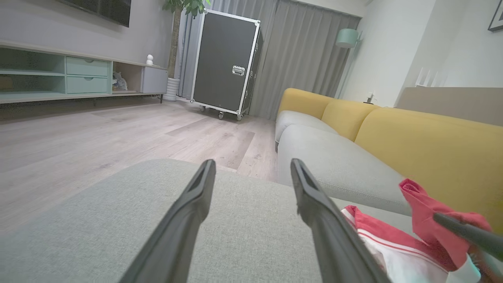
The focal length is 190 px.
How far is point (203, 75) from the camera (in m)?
2.542
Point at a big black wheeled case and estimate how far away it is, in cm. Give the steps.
Pixel: (224, 63)
Opposite edges: (216, 110), (235, 15)
Apparent size = √((235 − 216)² + (110 − 15)²) = 97 px
True size ≈ 118.1 cm
Depth = focal length × true size ÷ apparent size = 190 × 118.1 ÷ 97 = 231.3 cm
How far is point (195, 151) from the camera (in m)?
1.465
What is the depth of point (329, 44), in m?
3.284
